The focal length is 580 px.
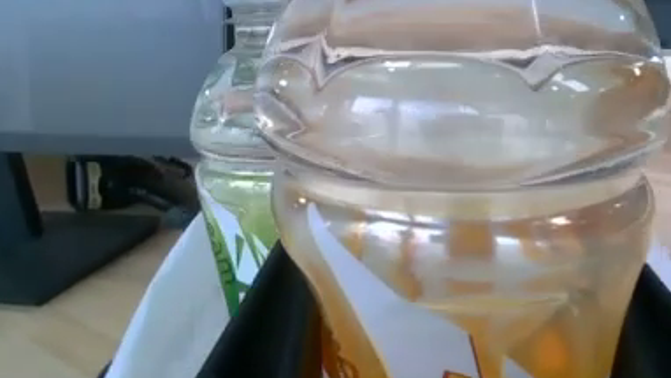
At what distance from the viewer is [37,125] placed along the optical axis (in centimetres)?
50.2

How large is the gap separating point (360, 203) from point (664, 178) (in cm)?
40.3

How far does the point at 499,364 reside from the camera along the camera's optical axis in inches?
3.25

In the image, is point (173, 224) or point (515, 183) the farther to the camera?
point (173, 224)

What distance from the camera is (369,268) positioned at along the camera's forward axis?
84mm

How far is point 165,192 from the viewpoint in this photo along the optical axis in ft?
2.196

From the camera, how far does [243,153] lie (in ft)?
0.553

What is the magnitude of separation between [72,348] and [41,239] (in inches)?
8.10

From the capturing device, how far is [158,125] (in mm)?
473

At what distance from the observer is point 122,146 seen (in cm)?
48.4

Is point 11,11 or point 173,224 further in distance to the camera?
point 173,224

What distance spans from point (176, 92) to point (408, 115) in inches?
16.29

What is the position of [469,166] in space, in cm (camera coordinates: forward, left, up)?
(7.7, -1.8, 0.3)

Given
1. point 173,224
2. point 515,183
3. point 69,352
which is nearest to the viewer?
point 515,183

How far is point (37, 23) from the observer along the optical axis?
1.624 ft

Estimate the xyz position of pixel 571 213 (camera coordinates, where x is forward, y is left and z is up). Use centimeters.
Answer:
(7.7, -3.3, -0.3)

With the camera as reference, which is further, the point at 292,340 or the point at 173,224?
the point at 173,224

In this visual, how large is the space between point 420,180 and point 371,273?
1.6 centimetres

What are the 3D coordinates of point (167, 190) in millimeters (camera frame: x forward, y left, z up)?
(669, 183, -3)

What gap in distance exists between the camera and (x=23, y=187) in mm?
571

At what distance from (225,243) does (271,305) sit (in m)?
0.090

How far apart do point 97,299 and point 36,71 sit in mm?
189

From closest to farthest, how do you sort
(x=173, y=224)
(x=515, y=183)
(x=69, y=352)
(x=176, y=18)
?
(x=515, y=183)
(x=69, y=352)
(x=176, y=18)
(x=173, y=224)
